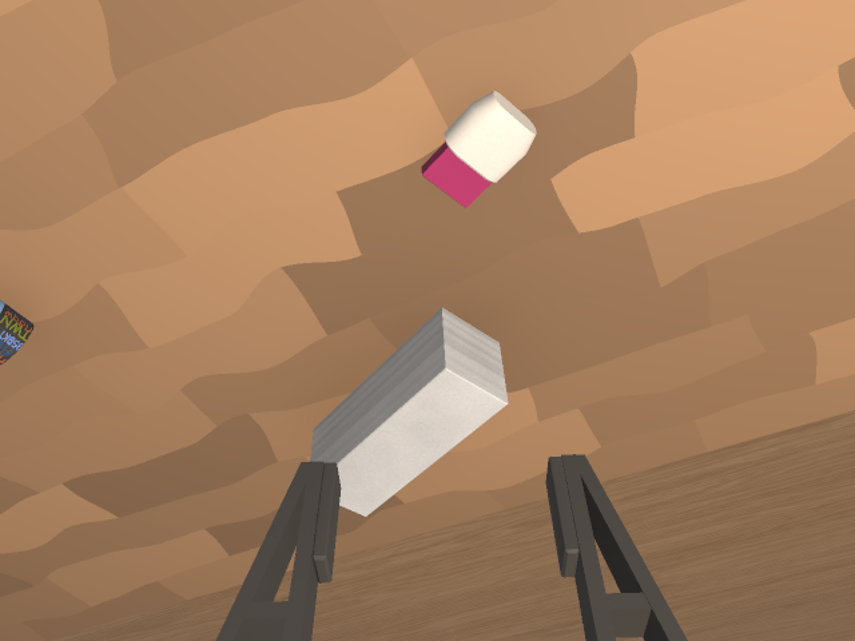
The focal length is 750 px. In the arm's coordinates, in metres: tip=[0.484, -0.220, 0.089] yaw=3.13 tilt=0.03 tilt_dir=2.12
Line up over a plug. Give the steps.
Plug: pixel (480, 148)
Going straight down, the gripper lands at: (427, 169)
Error right in the image ~ 0.015 m
Error up in the image ~ 0.012 m
Image right, in the arm's axes = (cos(yaw), sin(yaw)) = (cos(3.13), sin(3.13)) = (-1.000, 0.012)
Image up, in the arm's axes = (-sin(yaw), cos(yaw)) = (-0.012, -1.000)
Move = error right * image right + error up * image up = 0.015 * (-1.000, 0.012) + 0.012 * (-0.012, -1.000) = (-0.015, -0.012) m
Goal = tip + move = (0.484, -0.220) + (-0.015, -0.012) = (0.469, -0.232) m
Distance to move = sqrt((-0.015)**2 + (-0.012)**2) = 0.019 m
Lined up to begin with (within 0.02 m)? 0.019 < 0.02, so yes
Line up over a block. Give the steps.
Block: pixel (412, 410)
Going straight down, the gripper lands at: (427, 169)
Error right in the image ~ -0.008 m
Error up in the image ~ -0.071 m
Image right, in the arm's axes = (cos(yaw), sin(yaw)) = (cos(3.13), sin(3.13)) = (-1.000, 0.012)
Image up, in the arm's axes = (-sin(yaw), cos(yaw)) = (-0.012, -1.000)
Move = error right * image right + error up * image up = -0.008 * (-1.000, 0.012) + (-0.071) * (-0.012, -1.000) = (0.009, 0.071) m
Goal = tip + move = (0.484, -0.220) + (0.009, 0.071) = (0.493, -0.149) m
Distance to move = sqrt(0.009**2 + 0.071**2) = 0.072 m
Lined up to begin with (within 0.02 m)? 0.072 >= 0.02, so no
